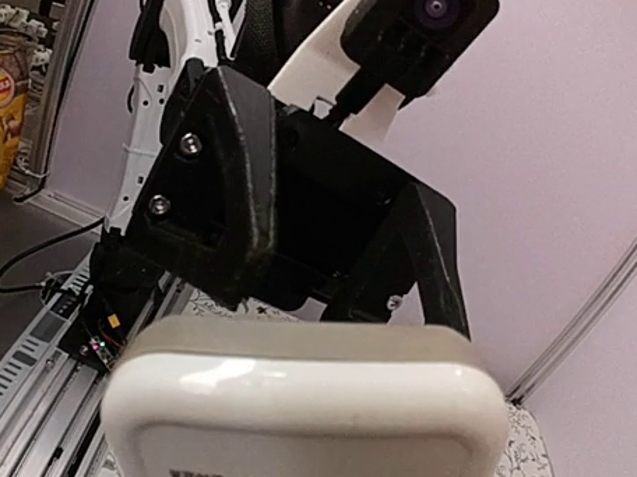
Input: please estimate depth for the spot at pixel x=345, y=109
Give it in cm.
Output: Around 16.9 centimeters.
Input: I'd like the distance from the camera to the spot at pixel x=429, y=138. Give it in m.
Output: Around 0.696 meters.
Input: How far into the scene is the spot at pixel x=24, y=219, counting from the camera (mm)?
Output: Around 664 millimeters.
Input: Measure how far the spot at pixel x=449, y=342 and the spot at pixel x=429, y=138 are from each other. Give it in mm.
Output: Around 681 millimeters.
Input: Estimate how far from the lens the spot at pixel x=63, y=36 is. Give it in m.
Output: Around 0.609 meters.
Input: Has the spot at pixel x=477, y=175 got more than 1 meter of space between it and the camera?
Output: No.
